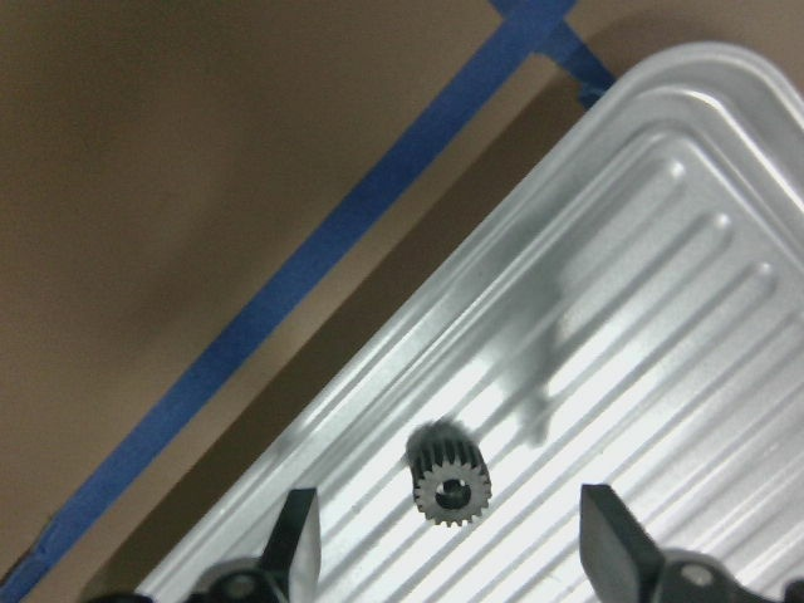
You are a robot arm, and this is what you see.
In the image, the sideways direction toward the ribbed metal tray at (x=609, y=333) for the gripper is right.
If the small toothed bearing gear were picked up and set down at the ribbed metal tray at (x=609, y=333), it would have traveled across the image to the right.
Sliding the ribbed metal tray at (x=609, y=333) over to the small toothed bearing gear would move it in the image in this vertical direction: down.
